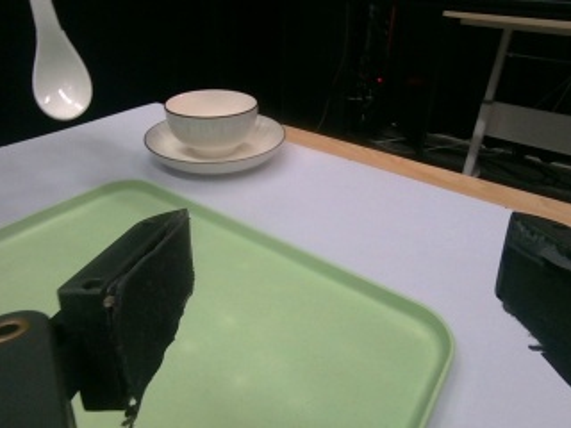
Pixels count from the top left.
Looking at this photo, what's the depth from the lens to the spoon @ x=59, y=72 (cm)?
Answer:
32.5 centimetres
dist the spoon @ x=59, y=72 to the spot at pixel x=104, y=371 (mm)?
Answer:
332 millimetres
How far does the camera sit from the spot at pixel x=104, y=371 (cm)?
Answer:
6.7 centimetres
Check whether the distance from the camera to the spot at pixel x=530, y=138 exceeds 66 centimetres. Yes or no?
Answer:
Yes
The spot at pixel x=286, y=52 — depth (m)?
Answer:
1.993 metres
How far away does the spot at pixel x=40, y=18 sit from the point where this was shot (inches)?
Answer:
12.1 inches
